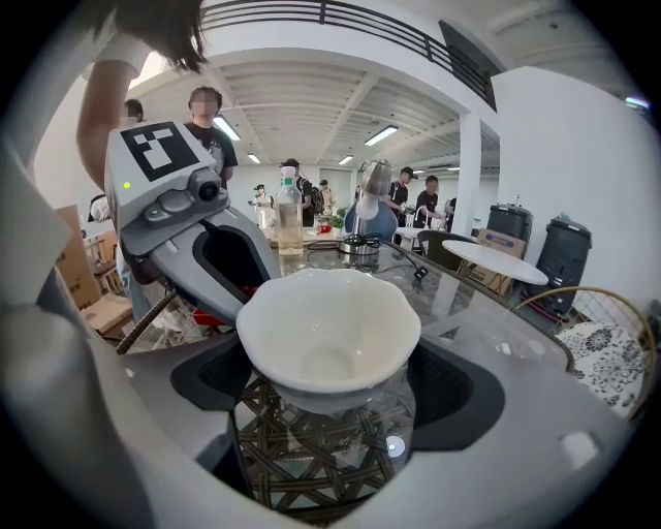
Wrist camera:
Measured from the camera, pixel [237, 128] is 2611 millimeters away.
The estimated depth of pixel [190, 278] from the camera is 87 millimeters.
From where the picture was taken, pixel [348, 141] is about 3617 millimeters away.
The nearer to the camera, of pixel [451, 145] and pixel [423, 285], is pixel [423, 285].
